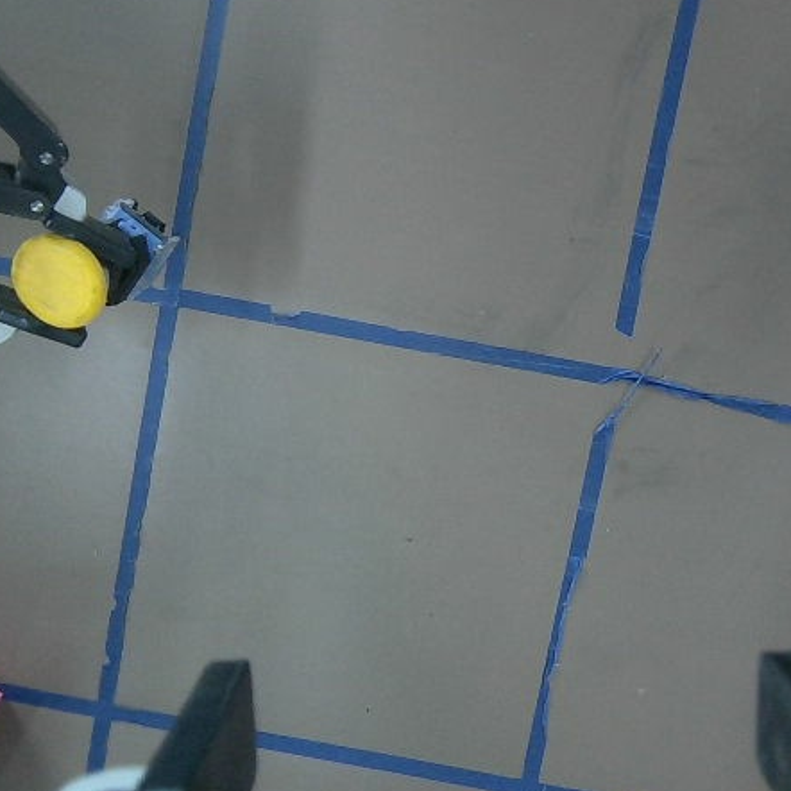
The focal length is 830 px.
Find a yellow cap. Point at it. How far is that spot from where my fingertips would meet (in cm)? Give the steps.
Where the fingertips would meet: at (500, 676), depth ≈ 16.0 cm
Yellow cap: at (59, 276), depth ≈ 32.7 cm
Forward = object depth - fingertip depth = 32.7 - 16.0 = 16.7 cm
Right of the fingertips ≈ -16.0 cm
Down from the fingertips ≈ -9.7 cm
Straight-line distance = √(forward² + right² + down²) = √(16.7² + (-16.0)² + (-9.7)²) = 25.1 cm
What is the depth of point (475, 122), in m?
0.439
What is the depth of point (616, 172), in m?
0.439
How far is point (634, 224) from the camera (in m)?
0.441
